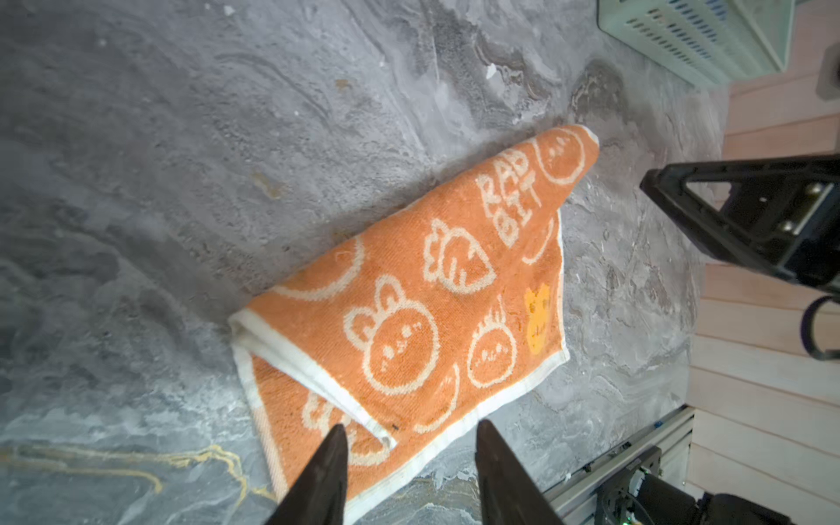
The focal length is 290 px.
Question: Measured only along the gripper's pointing direction, how far away from the fingertips is the towel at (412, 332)?
Answer: 7.6 centimeters

Question: Does the extended centerline of the gripper come within 4.1 centimeters of the towel?
Answer: yep

